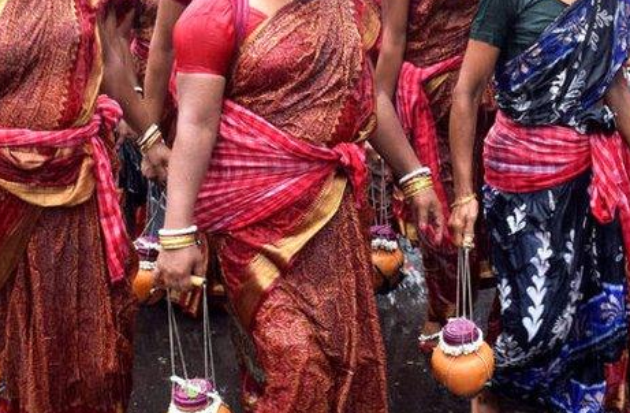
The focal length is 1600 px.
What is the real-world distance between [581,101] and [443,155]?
1237mm

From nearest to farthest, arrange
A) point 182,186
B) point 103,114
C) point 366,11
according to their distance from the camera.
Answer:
1. point 182,186
2. point 103,114
3. point 366,11

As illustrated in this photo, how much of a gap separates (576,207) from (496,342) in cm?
47

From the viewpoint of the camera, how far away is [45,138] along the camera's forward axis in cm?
434

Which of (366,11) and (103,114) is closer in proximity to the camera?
(103,114)

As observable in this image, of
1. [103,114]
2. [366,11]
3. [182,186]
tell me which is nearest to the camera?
[182,186]

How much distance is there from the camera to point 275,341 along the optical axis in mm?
3966

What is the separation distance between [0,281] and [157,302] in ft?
6.58

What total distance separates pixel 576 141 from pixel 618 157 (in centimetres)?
17

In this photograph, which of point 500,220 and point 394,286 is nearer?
point 500,220

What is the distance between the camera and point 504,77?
4.40 metres

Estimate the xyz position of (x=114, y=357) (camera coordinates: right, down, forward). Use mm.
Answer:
(-559, 420, 4518)

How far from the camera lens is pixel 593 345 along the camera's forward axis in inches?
176

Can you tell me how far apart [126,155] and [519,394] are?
8.02 ft

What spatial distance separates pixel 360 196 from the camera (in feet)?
13.6

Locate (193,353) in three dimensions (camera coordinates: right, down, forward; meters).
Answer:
(-0.45, 0.54, 5.94)

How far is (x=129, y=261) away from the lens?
456 centimetres

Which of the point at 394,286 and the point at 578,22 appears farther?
the point at 394,286

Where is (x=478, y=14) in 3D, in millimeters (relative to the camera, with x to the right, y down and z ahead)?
(449, -526, 4354)

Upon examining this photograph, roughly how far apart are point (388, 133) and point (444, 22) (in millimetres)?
1139

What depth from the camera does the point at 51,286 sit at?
444 centimetres

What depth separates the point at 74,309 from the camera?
4.47 metres

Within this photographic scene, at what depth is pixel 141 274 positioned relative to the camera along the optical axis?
5197 mm
